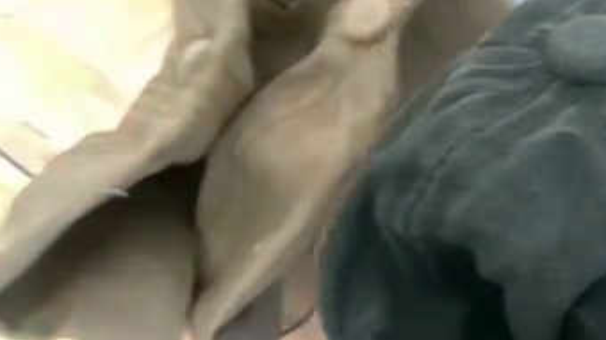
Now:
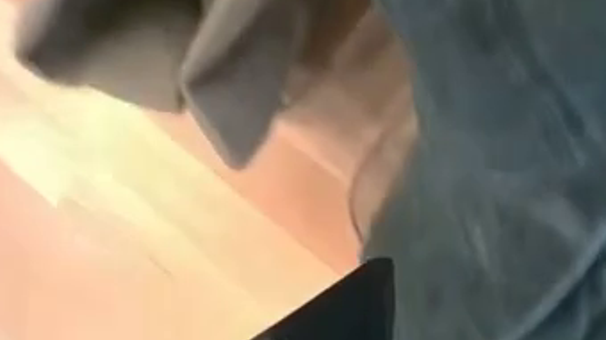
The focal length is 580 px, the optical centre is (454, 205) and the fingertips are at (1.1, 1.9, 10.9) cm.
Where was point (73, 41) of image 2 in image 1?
[46, 282]
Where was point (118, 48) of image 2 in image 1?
[99, 285]
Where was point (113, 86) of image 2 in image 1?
[93, 334]
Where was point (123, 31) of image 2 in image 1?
[108, 262]
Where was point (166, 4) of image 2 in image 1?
[164, 226]
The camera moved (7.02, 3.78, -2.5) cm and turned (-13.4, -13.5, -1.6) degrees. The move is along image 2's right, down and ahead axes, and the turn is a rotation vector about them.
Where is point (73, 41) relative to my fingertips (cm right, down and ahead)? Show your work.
Same point in image 1: (46, 282)
Lens distortion: small
Without the rotation = (46, 282) rotated by (13.4, 13.5, 1.6) degrees = (225, 136)
Parallax in x = 225 - 73 = 152 px
Pixels from centre = 225 - 454 = -229 px
Depth = (focal length * move right - pixels from centre * move ahead) / parallax = (580 * 7.02 - (-229) * (-2.5)) / 152 = (4071.6 - 572.5) / 152 = 3499.1 / 152 = 23.0 cm
Right of the camera ~ -15.3 cm
Down from the camera ~ -6.6 cm
From the fingertips = (right, down, depth) - fingertips = (-15.3, -6.6, 23.0) - (1.1, 1.9, 10.9) = (-16.4, -8.5, 12.1) cm
Is that point where the fingertips would close? no
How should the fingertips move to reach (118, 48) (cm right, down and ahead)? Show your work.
Same point in image 1: (99, 285)
Lens distortion: small
Without the rotation = (99, 285) rotated by (13.4, 13.5, 1.6) degrees = (267, 140)
Parallax in x = 267 - 118 = 149 px
Pixels from centre = 267 - 454 = -187 px
Depth = (focal length * move right - pixels from centre * move ahead) / parallax = (580 * 7.02 - (-187) * (-2.5)) / 149 = (4071.6 - 467.5) / 149 = 3604.1 / 149 = 24.2 cm
Right of the camera ~ -14.2 cm
Down from the camera ~ -6.6 cm
From the fingertips = (right, down, depth) - fingertips = (-14.2, -6.6, 24.2) - (1.1, 1.9, 10.9) = (-15.3, -8.5, 13.3) cm
Is that point where the fingertips would close? no
